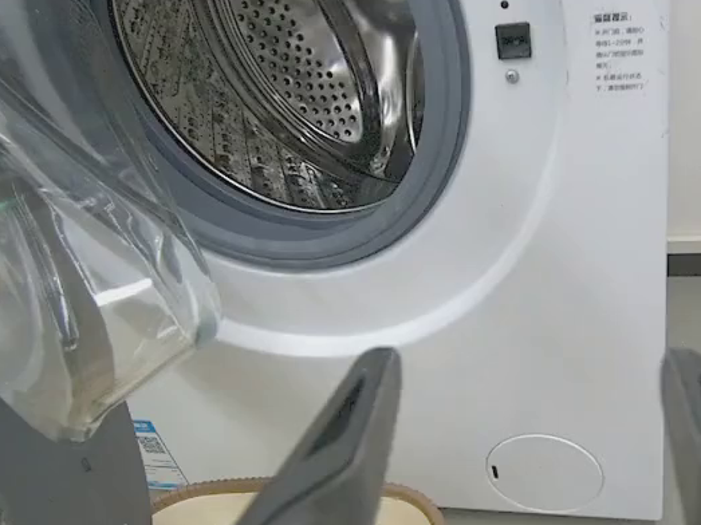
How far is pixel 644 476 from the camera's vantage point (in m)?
0.546

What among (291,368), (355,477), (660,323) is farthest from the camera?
(291,368)

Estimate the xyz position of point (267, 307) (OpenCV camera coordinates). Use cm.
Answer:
(-7.1, 4.1, 62.2)

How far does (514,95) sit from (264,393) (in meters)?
0.373

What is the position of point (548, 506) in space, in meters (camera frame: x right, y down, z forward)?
(0.191, 0.241, 0.609)

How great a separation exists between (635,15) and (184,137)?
410 millimetres

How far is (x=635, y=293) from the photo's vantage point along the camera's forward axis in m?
0.458

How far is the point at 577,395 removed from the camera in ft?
1.728

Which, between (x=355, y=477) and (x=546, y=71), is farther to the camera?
(x=546, y=71)

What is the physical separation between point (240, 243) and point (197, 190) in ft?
0.227

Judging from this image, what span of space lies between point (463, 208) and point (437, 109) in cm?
7.7

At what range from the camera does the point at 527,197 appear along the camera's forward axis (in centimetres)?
47.3

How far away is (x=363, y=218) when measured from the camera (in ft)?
1.785

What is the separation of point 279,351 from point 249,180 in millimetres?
157

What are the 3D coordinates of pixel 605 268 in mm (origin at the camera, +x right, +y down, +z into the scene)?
(184, 2, 458)

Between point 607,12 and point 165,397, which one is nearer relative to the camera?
point 607,12

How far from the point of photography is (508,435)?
57.7cm

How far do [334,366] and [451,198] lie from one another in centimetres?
19.7

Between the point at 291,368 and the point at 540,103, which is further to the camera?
the point at 291,368

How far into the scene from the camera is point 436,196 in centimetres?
50.6

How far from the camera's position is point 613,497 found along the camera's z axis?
571 millimetres

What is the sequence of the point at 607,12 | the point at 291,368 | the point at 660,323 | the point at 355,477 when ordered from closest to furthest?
the point at 355,477
the point at 607,12
the point at 660,323
the point at 291,368

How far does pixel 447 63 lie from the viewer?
453 mm
